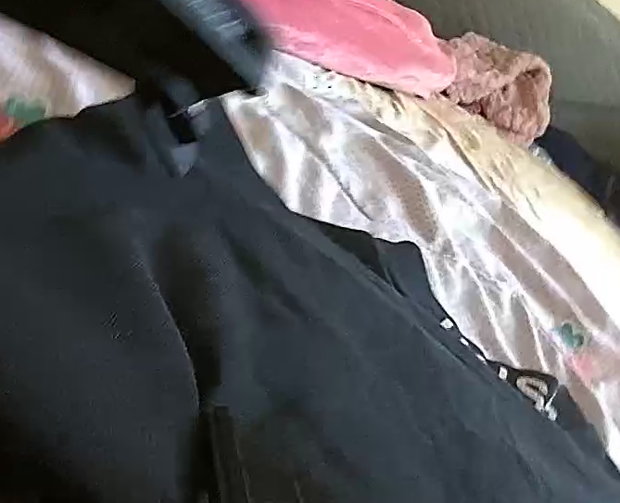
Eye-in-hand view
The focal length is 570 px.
camera-nearest of point column 555, row 163 and point column 87, row 185	point column 87, row 185
point column 289, row 195 distance to camera (centimeters)	30.5
point column 200, row 306 / point column 555, row 163 distance (centimeters)	172.7
camera depth of point column 333, row 458 (centimeters)	14.1
camera depth of point column 403, row 256 (centimeters)	28.7
